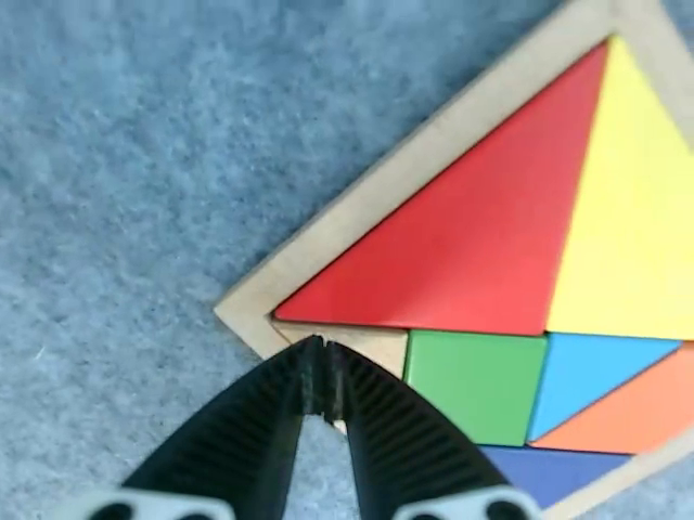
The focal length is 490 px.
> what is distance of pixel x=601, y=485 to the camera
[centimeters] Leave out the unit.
14.3
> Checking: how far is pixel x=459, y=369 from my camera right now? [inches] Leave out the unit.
5.0
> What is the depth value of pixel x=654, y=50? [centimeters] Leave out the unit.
10.2
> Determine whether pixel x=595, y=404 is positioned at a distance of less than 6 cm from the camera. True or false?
false
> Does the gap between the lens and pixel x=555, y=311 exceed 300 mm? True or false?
false
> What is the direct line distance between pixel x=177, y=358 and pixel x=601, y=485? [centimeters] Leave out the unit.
12.8
